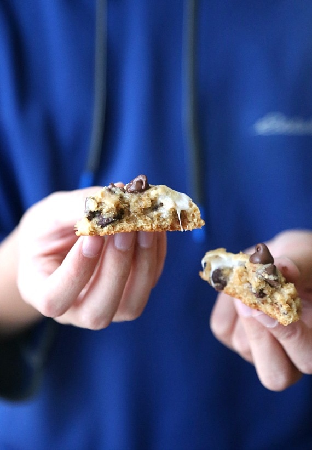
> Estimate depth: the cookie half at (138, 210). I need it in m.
Its depth is about 0.364 meters.
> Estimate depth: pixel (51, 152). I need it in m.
Its depth is about 0.495 meters.
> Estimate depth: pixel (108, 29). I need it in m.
Its depth is about 0.493 meters.
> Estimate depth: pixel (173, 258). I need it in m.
Its depth is about 0.501 meters.
